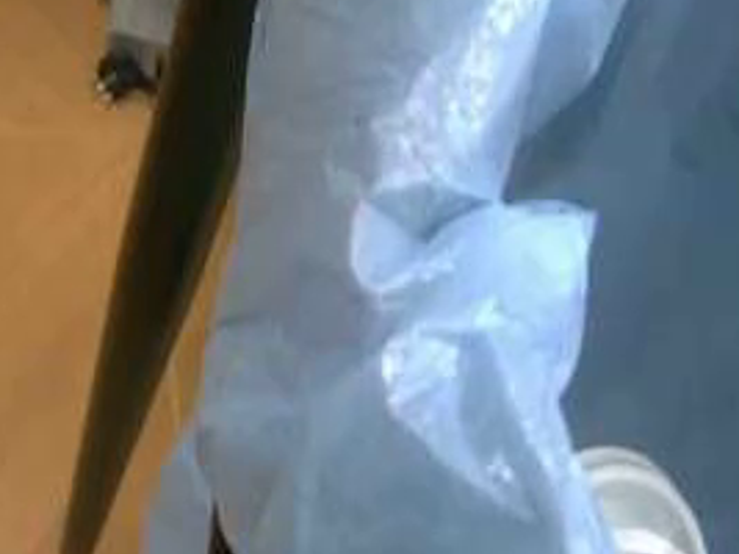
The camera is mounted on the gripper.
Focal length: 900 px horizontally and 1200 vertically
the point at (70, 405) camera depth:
0.832 m
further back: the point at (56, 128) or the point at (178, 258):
the point at (56, 128)
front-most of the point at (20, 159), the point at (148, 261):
the point at (148, 261)
